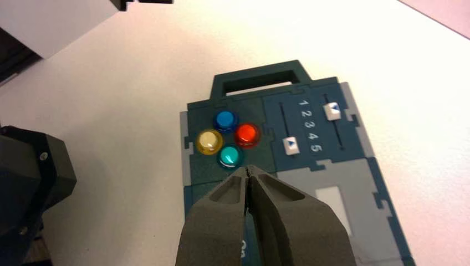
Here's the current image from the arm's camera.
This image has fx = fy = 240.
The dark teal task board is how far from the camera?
275 millimeters

